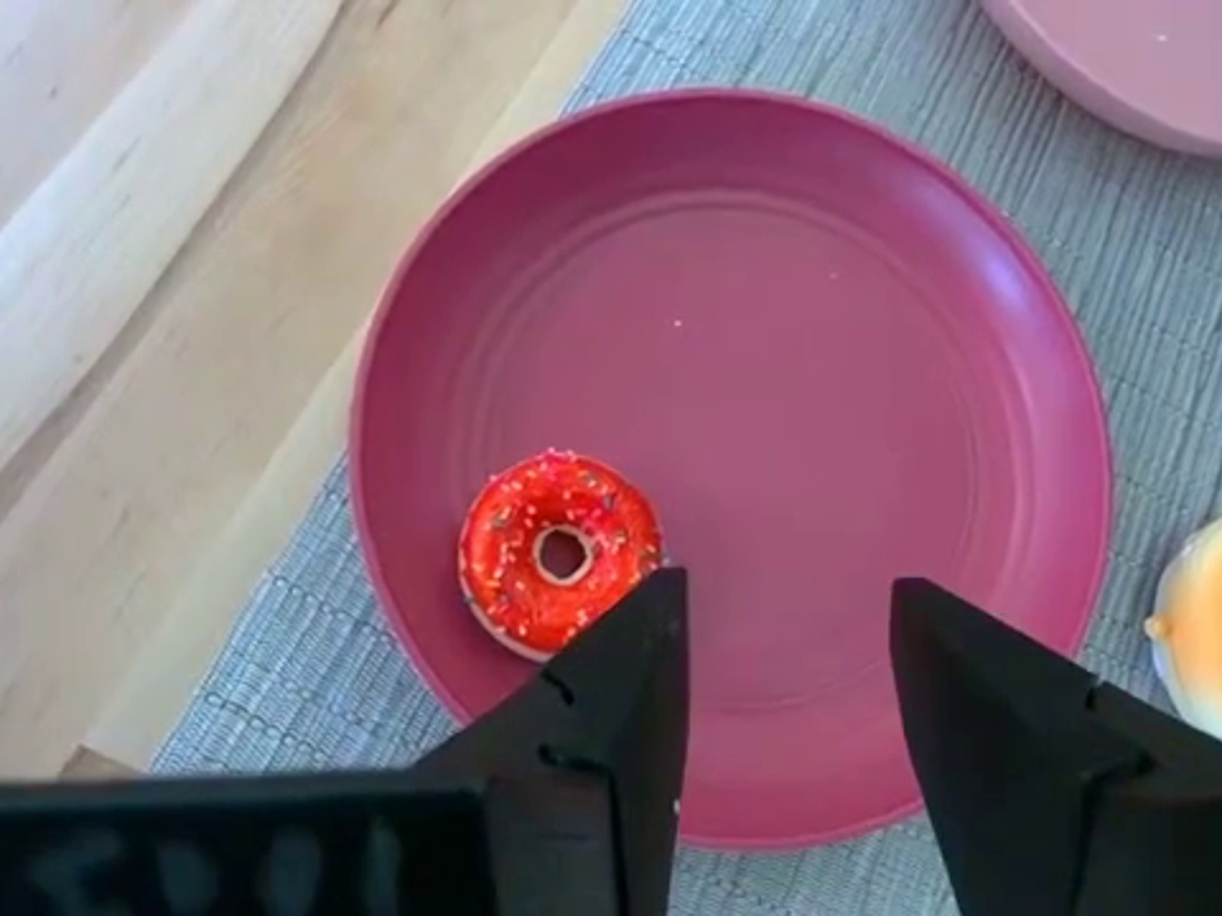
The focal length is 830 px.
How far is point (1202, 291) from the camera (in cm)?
29.2
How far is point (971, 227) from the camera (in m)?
0.250
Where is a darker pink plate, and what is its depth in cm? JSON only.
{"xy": [874, 306], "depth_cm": 26.2}
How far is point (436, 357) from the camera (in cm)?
22.2
